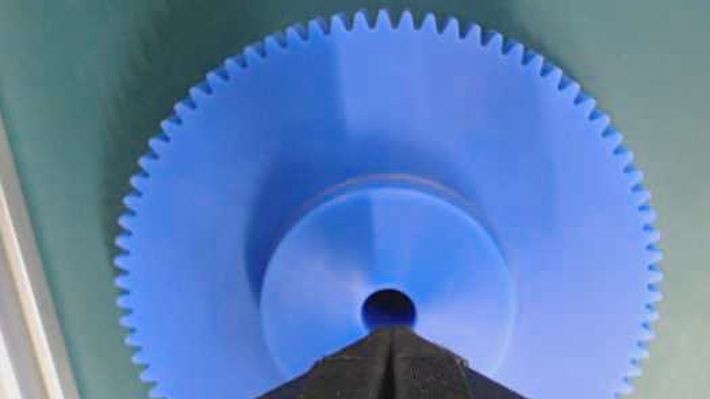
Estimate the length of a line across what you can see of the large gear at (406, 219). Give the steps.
True size ~ 12.5 cm
Edge pixels: (121, 219), (651, 219)
Size in the image = 651 - 121 = 530 px
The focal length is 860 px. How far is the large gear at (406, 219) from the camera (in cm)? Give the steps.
Distance from the camera = focal length * true size / size in the image = 860 * 12.5 / 530 = 20.3 cm
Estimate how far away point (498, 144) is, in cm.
19.6
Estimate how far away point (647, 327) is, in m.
0.21
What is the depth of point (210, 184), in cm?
19.9
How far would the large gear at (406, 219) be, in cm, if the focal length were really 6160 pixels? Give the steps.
Distance from the camera = focal length * true size / size in the image = 6160 * 12.5 / 530 = 145.3 cm
